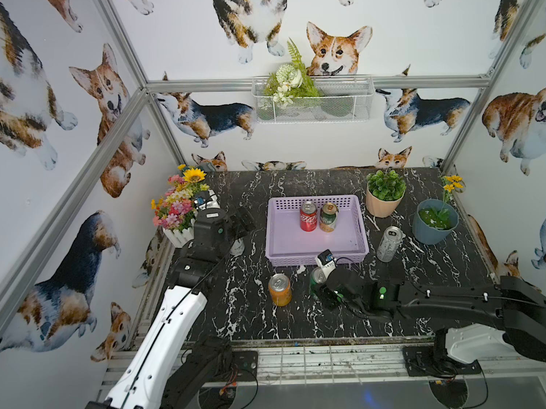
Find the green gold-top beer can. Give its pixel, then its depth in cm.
(328, 212), 95.6 cm
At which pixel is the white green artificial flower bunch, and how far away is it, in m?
(281, 93), 0.812 m
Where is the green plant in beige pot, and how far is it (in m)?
(386, 189), 0.984 m
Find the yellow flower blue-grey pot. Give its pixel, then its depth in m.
(433, 218), 0.981 m
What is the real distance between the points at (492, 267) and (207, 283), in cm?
99.4
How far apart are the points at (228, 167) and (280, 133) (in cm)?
32.0
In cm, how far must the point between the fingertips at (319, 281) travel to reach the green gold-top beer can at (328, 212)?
24.7
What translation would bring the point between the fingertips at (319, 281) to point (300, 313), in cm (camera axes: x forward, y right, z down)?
3.8, -5.7, 11.1
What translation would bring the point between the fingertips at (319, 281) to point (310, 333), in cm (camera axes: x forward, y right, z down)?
0.2, -2.6, 15.7
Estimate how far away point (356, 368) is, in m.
0.755
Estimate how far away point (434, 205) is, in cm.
98.7
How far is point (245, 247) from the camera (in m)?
0.994
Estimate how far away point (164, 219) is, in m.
0.854
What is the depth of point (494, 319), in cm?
44.6
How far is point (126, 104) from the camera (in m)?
0.856
